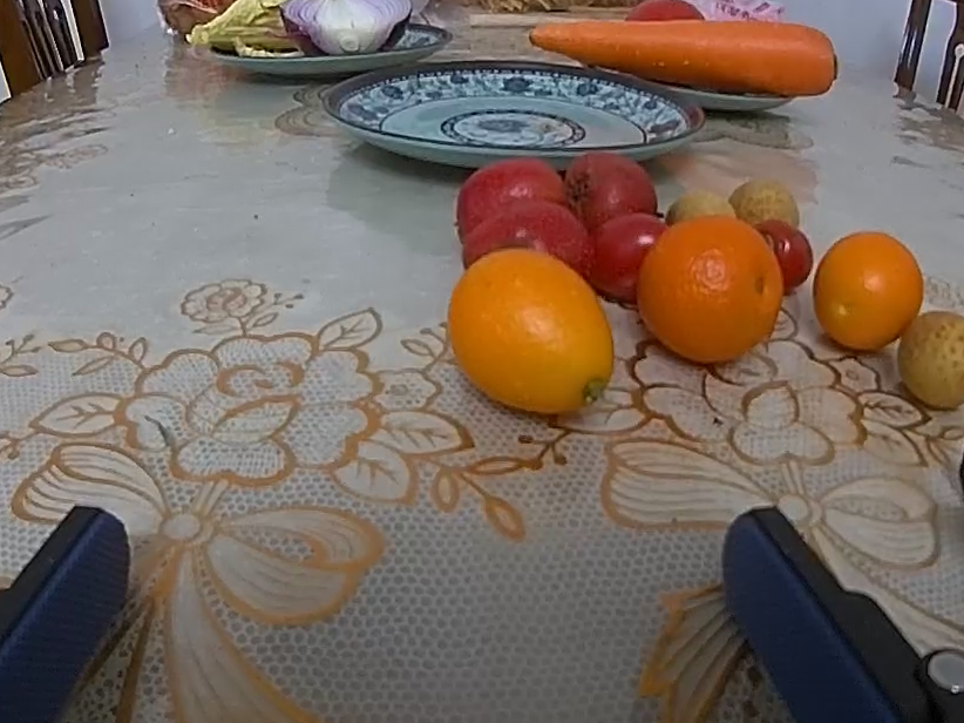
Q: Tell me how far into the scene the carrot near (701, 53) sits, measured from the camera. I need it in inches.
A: 14.6 in
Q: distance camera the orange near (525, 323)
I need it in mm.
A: 137 mm
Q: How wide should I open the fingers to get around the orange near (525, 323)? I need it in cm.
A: 3.3 cm
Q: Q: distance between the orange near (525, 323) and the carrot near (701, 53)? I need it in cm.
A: 31.1 cm
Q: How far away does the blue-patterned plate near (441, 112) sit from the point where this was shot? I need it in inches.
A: 13.9 in
